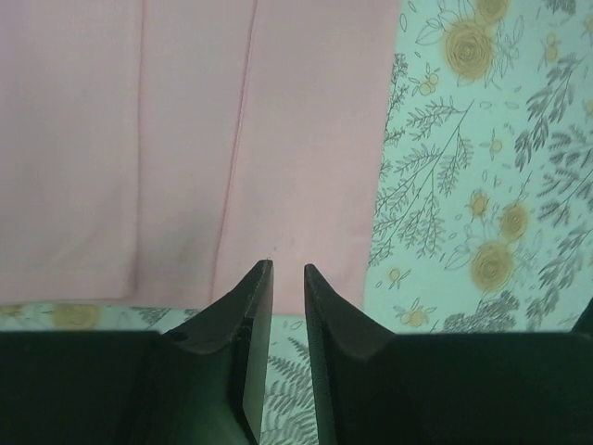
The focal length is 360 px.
Find which of the point at 258,363 and the point at 458,145 lies farther from the camera.
The point at 458,145 is more distant.
Find which of the point at 119,248 and the point at 538,21 lies farther from the camera.
The point at 538,21 is more distant.
Find which of the point at 517,247 and the point at 309,55 lies farther from the camera.
The point at 517,247 is more distant.
Where along the depth axis is the point at 63,247, counting from the camera?
That's 8.7 in.
Measure the point at 538,21 to the point at 458,145, straight line.
4.8 in
Judging from the image, how far is the point at 119,248 from the point at 258,363?
Around 6.9 in, point to point.
Tell me how far it is between the point at 309,55 and the point at 63,247.
Best guess: 7.9 in.
